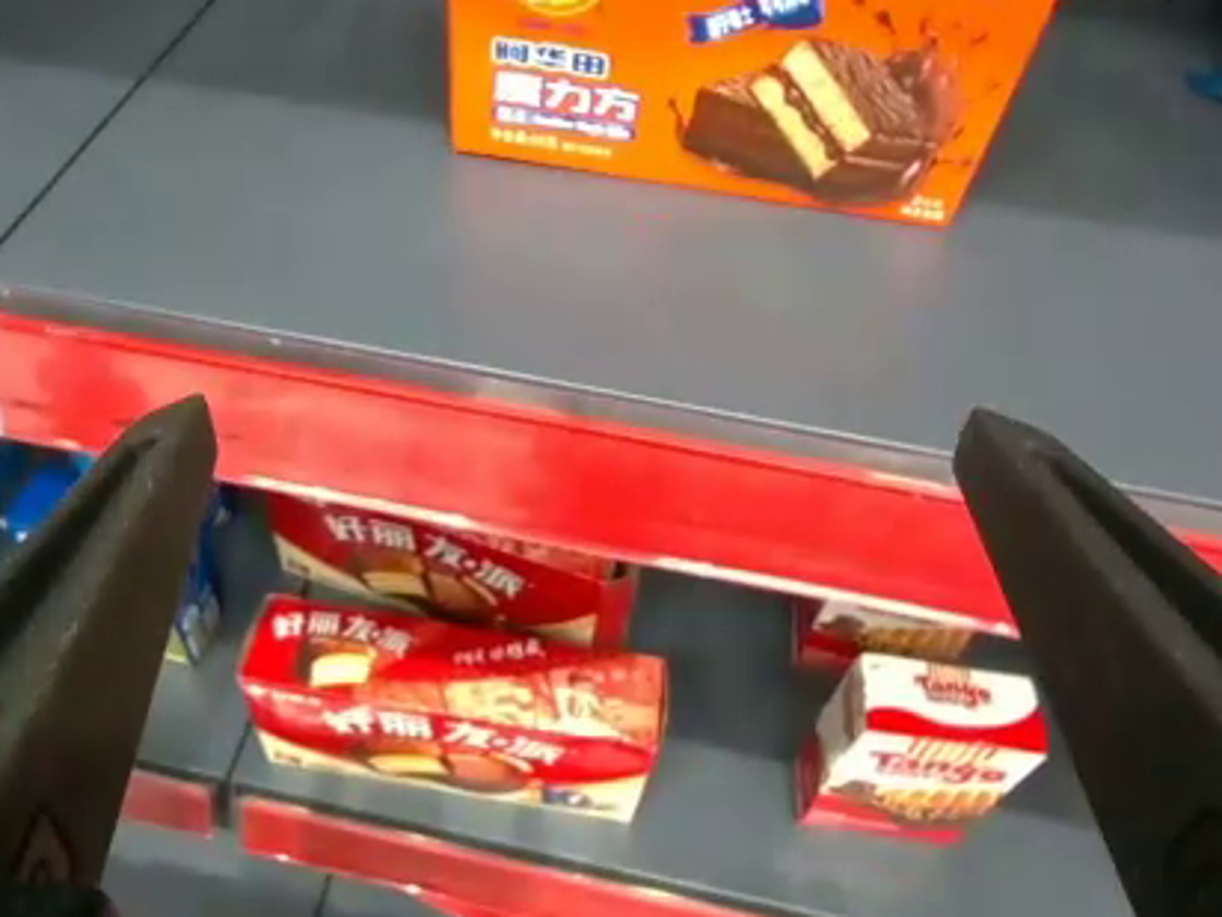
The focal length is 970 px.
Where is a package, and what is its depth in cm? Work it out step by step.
Position in the image: (392, 695)
Edges: (240, 670), (661, 743)
Size in the image = √((661 - 240)² + (743 - 670)²) = 427 px
True size ≈ 24.2 cm
Depth = focal length × true size / size in the image = 970 × 24.2 / 427 = 55.0 cm
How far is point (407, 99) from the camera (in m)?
0.371
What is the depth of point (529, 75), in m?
0.326
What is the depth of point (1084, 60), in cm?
41.5
